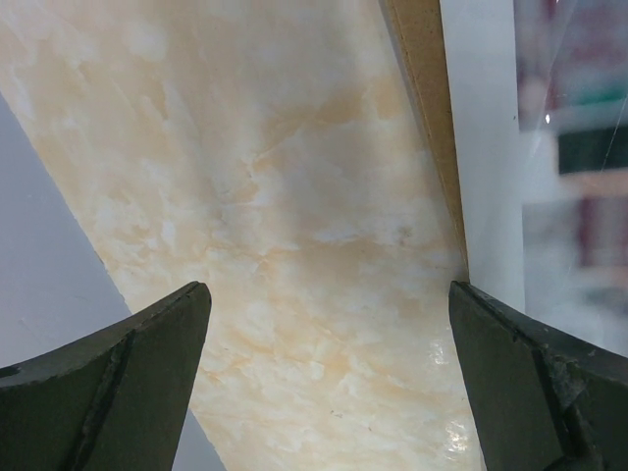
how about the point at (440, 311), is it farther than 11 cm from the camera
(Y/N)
Y.

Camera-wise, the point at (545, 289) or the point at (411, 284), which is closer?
The point at (545, 289).

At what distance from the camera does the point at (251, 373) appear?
22.1 cm.

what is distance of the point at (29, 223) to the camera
23.6 cm.

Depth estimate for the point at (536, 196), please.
12.0 cm.

